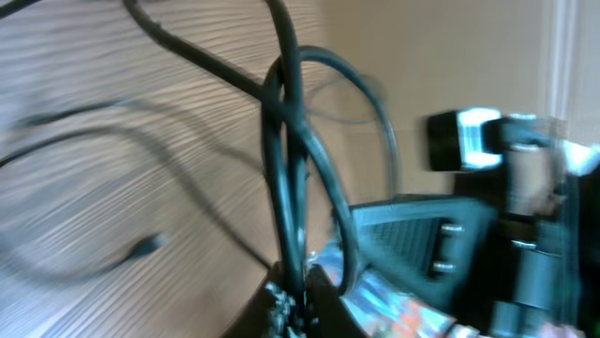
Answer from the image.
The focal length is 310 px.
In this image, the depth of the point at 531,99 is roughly 0.579 m.
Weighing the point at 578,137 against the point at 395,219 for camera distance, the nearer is the point at 395,219.
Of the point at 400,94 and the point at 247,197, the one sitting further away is the point at 400,94.
